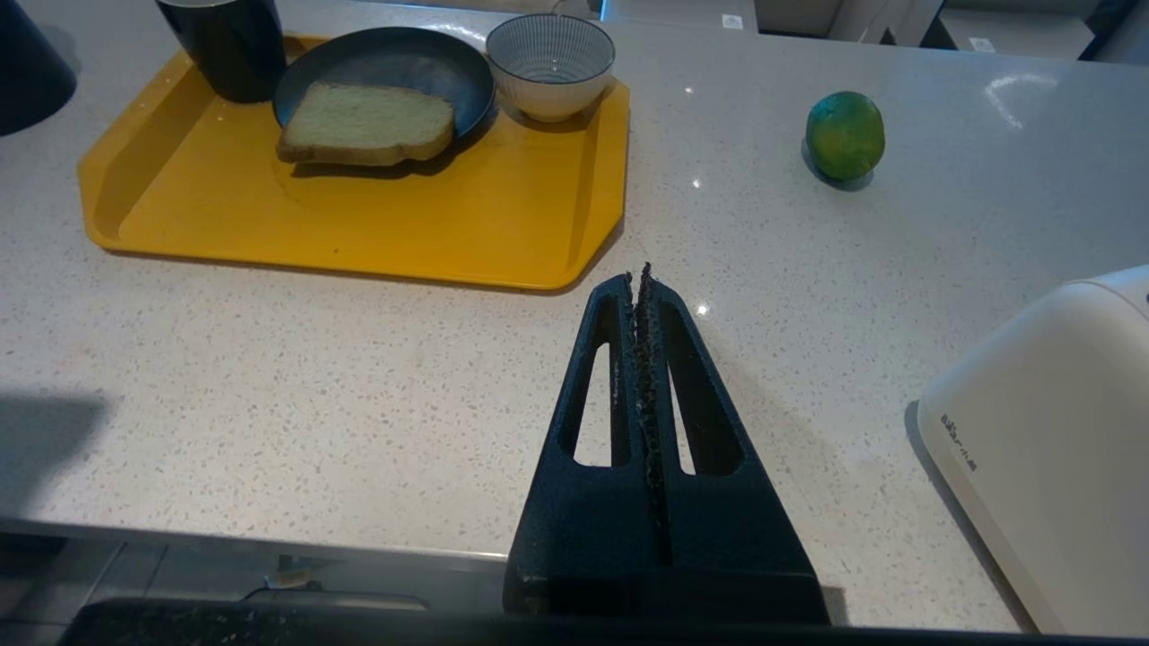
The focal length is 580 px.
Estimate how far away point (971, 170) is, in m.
0.543
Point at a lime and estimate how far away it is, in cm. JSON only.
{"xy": [844, 135], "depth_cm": 48.1}
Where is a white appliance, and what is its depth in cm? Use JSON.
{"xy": [1058, 430], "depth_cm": 27.4}
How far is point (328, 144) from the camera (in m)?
0.463
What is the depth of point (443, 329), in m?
0.413
